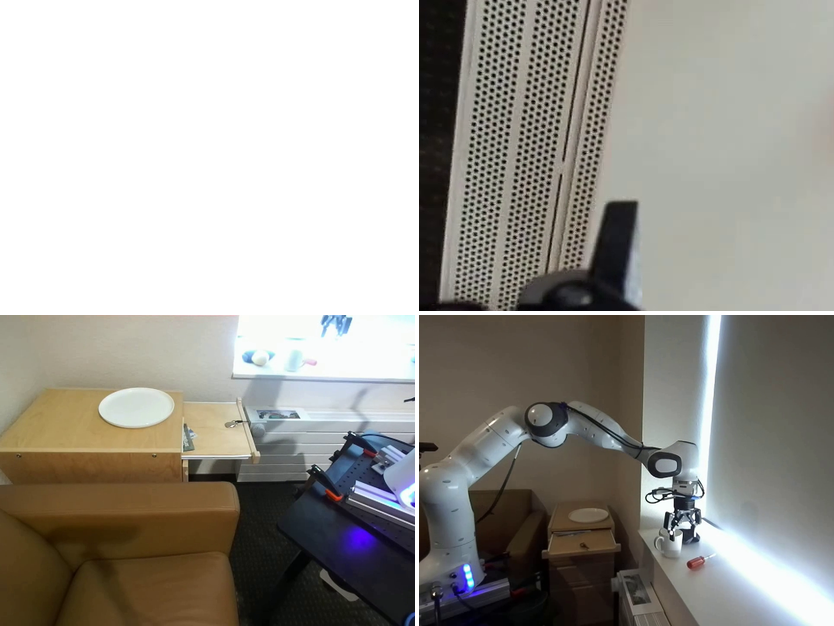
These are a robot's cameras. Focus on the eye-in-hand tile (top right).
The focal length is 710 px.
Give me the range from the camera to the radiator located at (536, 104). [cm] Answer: 46.3 cm
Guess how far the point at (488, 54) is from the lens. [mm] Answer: 455 mm
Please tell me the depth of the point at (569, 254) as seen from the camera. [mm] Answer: 504 mm
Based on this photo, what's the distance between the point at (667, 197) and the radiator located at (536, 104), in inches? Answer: 7.4 in
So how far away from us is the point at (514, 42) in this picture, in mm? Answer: 450 mm
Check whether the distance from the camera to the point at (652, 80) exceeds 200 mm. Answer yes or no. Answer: yes
